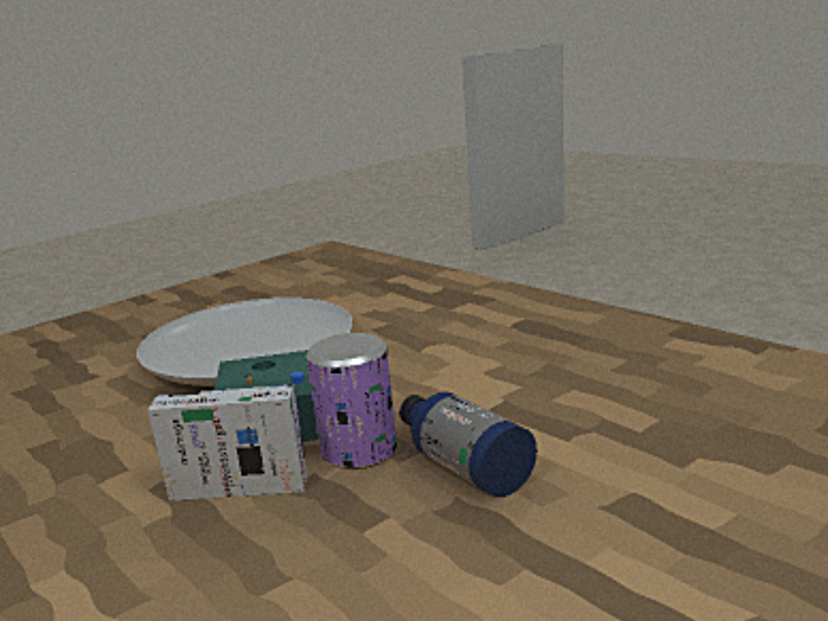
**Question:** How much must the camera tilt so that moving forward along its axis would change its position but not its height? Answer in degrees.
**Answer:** 19

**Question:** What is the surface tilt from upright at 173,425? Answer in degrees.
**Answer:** 0

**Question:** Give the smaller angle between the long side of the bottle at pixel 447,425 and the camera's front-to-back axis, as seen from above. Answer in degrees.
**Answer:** 35

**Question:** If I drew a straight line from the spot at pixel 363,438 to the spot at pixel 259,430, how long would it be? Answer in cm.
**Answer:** 10

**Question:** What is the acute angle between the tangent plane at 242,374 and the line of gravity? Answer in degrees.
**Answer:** 89

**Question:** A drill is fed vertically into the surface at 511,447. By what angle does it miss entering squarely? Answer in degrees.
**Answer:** 90

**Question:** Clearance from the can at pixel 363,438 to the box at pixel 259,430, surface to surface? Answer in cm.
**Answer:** 2

